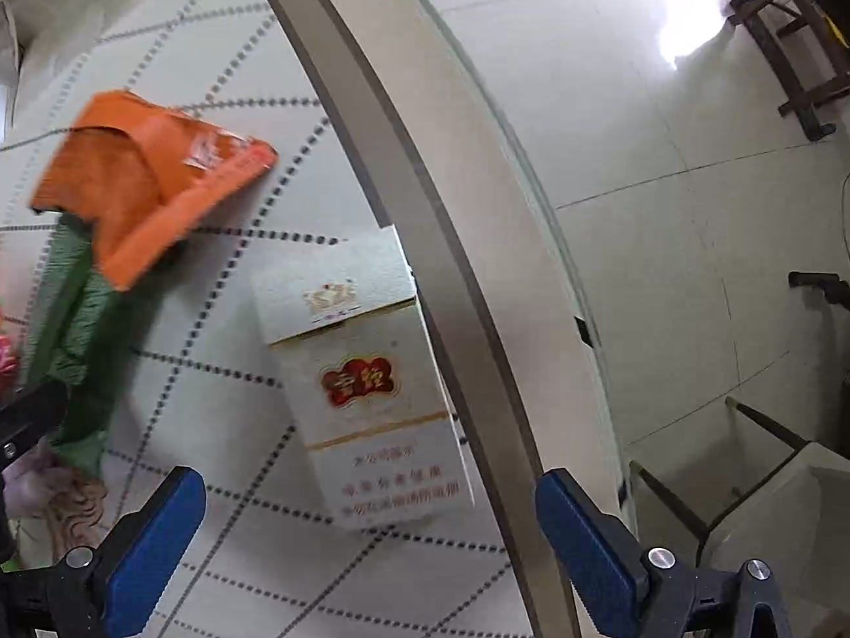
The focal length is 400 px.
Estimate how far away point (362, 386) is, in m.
0.144
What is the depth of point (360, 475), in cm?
15.1
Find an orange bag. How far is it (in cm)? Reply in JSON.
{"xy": [141, 170], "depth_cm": 10.3}
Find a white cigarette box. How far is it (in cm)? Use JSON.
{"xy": [341, 320], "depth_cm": 14.3}
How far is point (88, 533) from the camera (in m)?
0.195
